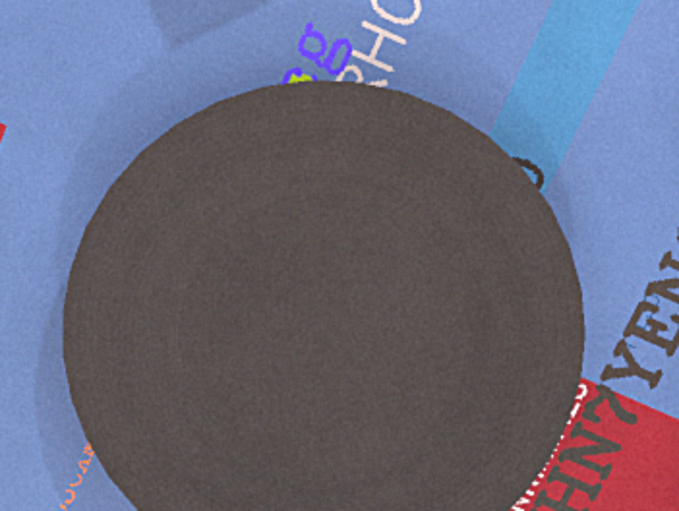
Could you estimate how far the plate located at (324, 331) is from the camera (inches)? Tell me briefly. The depth is 15.3 inches.
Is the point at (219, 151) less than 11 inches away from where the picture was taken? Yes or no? no
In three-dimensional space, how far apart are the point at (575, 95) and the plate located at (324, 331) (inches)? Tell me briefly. It comes to 5.8 inches.
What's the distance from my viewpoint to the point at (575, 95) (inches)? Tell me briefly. I'd estimate 14.8 inches.
